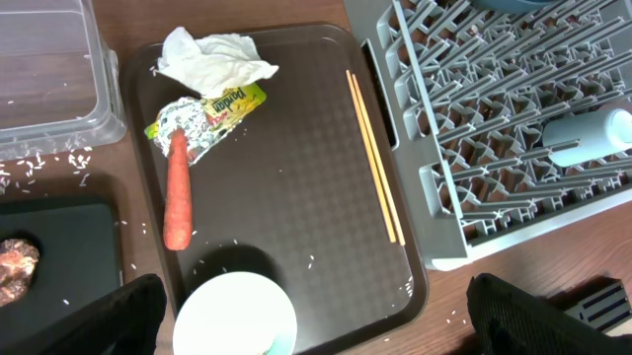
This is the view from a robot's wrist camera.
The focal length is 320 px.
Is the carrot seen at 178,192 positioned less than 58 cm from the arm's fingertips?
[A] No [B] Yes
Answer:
B
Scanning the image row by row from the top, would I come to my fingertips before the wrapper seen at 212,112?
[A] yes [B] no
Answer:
B
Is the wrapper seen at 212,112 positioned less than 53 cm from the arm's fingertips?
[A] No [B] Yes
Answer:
B
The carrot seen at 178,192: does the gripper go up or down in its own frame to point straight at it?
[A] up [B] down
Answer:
B
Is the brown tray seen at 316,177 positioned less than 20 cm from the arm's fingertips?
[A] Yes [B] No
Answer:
B
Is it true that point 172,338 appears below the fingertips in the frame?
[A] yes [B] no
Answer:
A
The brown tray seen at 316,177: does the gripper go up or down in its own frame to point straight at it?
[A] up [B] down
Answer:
B
